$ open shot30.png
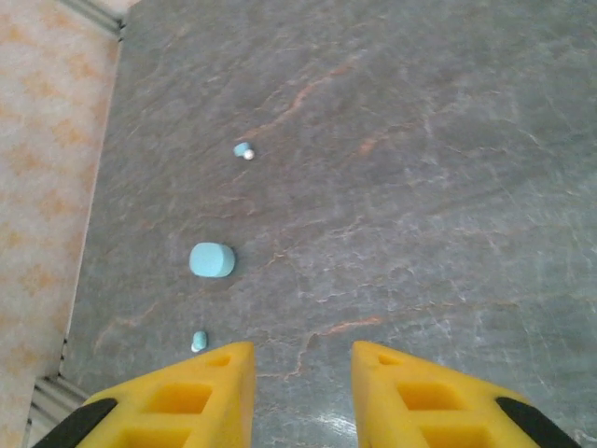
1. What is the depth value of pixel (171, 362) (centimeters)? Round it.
48 centimeters.
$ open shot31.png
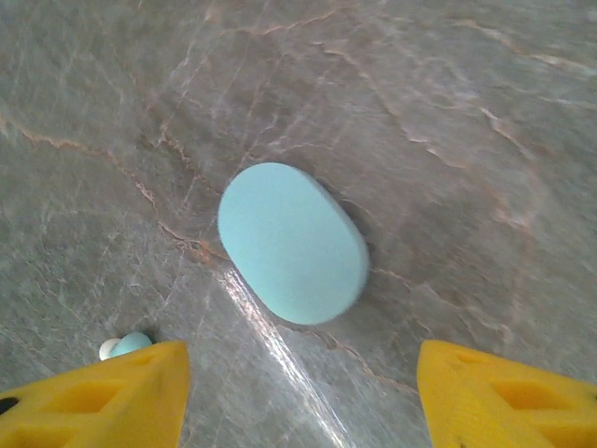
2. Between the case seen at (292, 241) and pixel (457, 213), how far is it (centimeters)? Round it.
6 centimeters.
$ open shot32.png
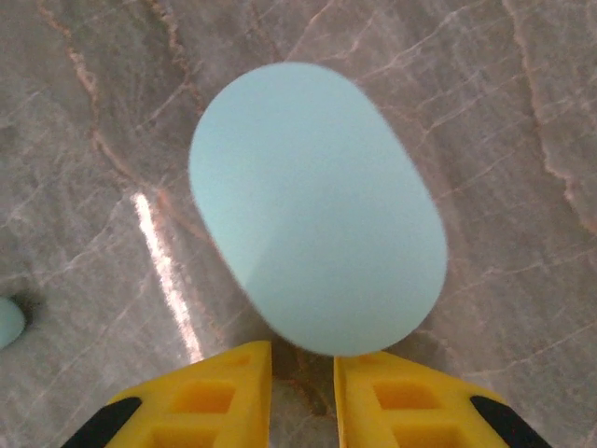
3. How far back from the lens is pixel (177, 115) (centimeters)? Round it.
10 centimeters.
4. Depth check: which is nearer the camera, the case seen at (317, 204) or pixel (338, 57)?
The case seen at (317, 204).
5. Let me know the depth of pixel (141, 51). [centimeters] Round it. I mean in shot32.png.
10 centimeters.
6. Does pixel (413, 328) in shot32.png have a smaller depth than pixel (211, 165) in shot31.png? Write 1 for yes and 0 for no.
1
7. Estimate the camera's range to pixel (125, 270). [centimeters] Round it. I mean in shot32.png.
10 centimeters.
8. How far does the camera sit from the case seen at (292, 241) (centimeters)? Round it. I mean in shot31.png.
12 centimeters.
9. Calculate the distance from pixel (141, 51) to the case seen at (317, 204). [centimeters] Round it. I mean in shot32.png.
7 centimeters.
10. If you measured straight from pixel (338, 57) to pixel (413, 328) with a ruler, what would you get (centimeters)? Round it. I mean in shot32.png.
7 centimeters.
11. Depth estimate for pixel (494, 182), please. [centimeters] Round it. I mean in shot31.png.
12 centimeters.
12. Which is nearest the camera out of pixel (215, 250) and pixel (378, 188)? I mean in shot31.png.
Pixel (378, 188).
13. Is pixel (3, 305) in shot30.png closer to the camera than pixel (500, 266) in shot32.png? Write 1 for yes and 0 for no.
0
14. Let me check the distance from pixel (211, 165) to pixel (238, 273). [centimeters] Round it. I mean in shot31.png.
5 centimeters.
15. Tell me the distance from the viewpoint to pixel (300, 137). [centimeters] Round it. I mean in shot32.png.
7 centimeters.
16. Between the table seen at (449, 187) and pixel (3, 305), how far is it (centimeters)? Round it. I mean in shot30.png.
75 centimeters.
